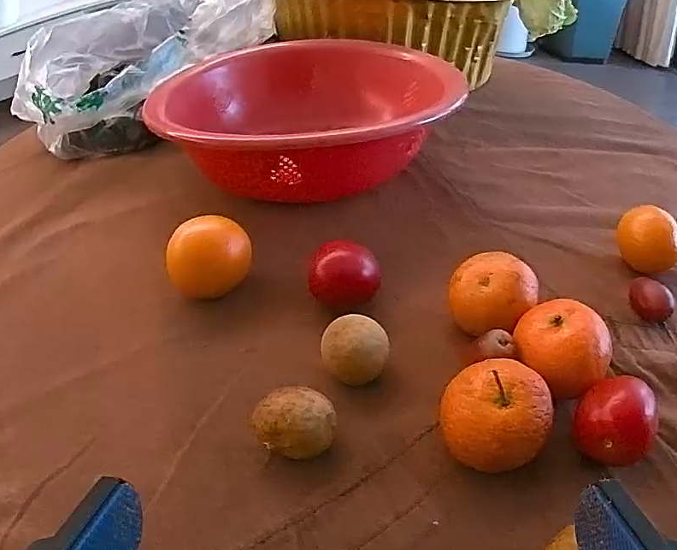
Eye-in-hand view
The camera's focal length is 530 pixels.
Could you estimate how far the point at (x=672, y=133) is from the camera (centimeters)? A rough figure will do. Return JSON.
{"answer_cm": 40}
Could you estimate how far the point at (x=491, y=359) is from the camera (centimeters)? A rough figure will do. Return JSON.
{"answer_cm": 17}
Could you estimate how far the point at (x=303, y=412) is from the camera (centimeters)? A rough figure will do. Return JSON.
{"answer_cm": 16}
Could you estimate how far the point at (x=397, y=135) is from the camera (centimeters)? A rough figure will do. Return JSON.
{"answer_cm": 26}
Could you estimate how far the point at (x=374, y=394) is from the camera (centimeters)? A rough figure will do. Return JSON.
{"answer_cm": 19}
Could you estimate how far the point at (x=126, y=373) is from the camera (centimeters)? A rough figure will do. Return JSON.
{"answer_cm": 21}
